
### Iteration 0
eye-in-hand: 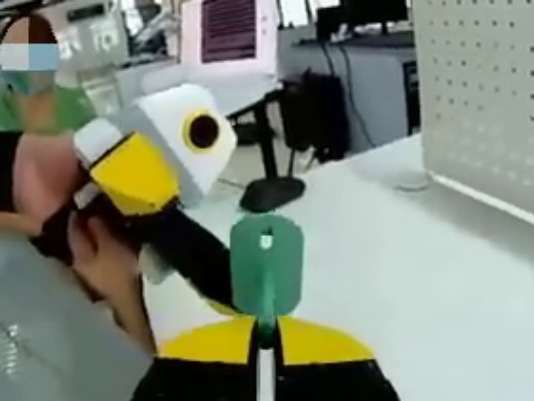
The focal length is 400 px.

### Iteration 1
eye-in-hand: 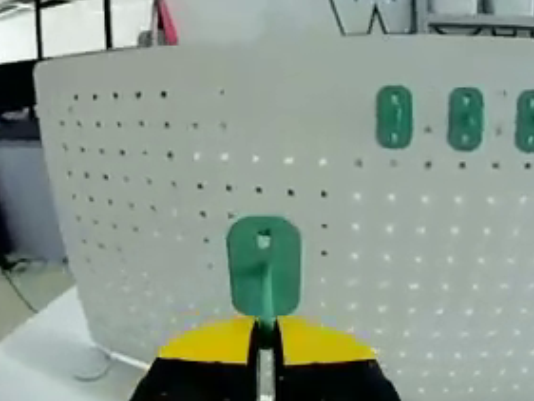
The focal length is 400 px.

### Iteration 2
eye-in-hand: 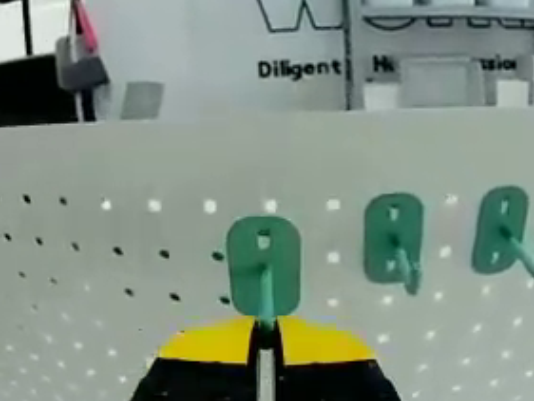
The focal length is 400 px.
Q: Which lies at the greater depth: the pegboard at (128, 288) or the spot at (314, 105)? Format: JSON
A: {"estimate": "spot at (314, 105)"}
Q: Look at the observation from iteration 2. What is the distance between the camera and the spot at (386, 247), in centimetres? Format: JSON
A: {"estimate_cm": 16.9}
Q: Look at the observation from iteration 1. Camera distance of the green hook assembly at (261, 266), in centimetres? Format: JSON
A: {"estimate_cm": 13.6}
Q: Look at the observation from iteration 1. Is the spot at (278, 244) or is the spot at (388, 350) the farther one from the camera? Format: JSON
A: {"estimate": "spot at (388, 350)"}
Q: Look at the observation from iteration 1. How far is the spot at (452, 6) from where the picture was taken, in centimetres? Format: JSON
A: {"estimate_cm": 172.1}
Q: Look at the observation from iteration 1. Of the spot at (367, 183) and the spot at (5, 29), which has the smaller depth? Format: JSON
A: {"estimate": "spot at (367, 183)"}
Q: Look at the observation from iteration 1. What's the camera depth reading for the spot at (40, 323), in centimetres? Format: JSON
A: {"estimate_cm": 52.7}
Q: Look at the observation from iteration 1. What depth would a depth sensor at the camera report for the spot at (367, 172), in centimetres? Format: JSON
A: {"estimate_cm": 28.4}
